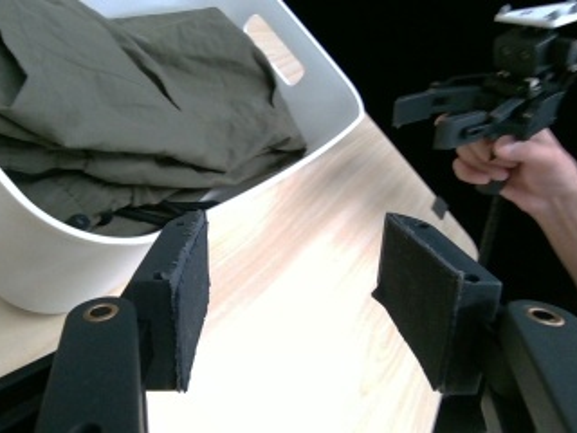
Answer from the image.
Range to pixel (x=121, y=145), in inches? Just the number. 7
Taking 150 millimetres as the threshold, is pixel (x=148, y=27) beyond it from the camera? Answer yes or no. Yes.
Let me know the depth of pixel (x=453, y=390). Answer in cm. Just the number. 8
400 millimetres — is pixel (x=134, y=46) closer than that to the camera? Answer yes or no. Yes.
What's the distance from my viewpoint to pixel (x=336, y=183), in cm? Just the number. 42
